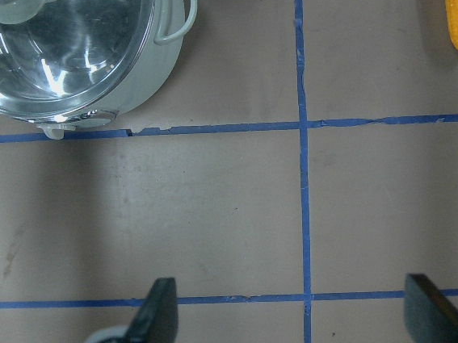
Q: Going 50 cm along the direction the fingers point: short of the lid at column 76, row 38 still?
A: nope
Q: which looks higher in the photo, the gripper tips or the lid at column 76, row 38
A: the lid at column 76, row 38
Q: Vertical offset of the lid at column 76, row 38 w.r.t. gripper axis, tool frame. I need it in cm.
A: up 15.9 cm
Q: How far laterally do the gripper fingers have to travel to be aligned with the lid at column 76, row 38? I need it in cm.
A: left 22.0 cm
